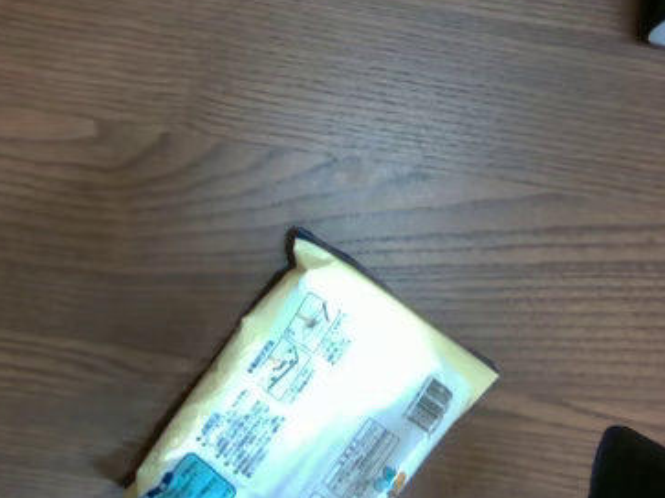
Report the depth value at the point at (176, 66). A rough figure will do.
I'd say 32 cm.
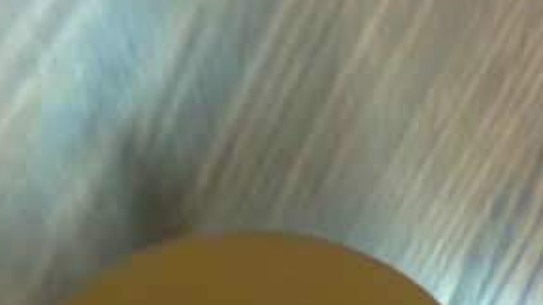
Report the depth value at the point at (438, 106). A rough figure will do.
I'd say 16 cm.
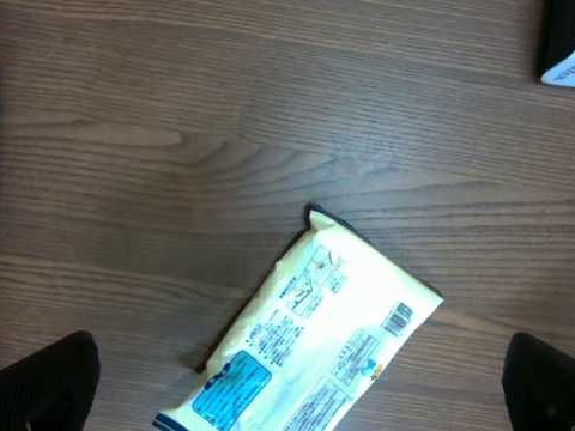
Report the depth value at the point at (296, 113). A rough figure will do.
I'd say 33 cm.
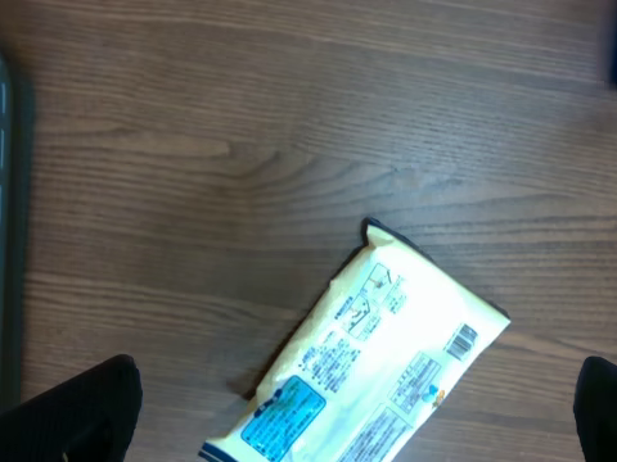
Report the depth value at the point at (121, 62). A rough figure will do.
I'd say 34 cm.
